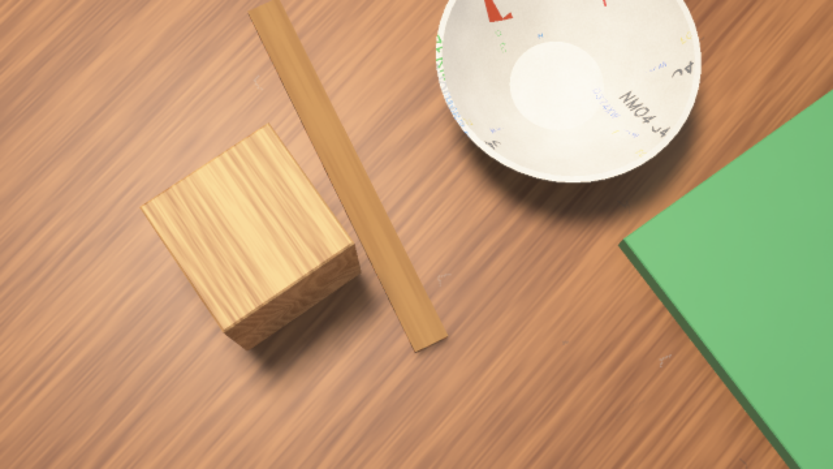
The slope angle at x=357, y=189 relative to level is 0°.
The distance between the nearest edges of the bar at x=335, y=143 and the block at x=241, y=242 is 0.005 meters.
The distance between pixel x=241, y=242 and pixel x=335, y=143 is 0.073 meters.
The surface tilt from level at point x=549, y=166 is 50°.
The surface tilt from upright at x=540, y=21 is 45°.
